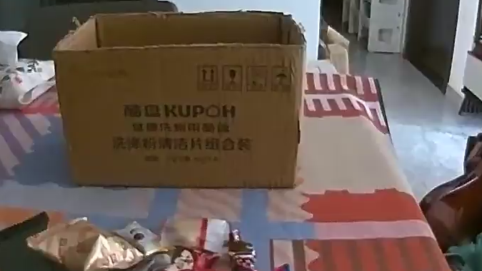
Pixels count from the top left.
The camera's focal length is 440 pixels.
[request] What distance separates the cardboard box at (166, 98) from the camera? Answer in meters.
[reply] 0.396
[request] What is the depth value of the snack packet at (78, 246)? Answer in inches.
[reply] 12.3
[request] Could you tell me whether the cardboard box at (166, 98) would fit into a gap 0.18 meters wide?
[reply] No
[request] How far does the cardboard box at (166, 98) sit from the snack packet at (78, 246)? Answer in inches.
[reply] 6.1
